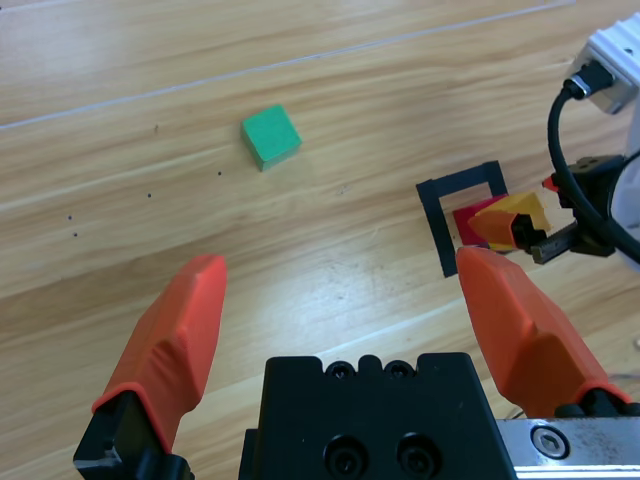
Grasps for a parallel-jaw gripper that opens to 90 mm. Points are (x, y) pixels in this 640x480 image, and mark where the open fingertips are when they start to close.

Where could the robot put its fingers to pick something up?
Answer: [[240, 157], [297, 128]]

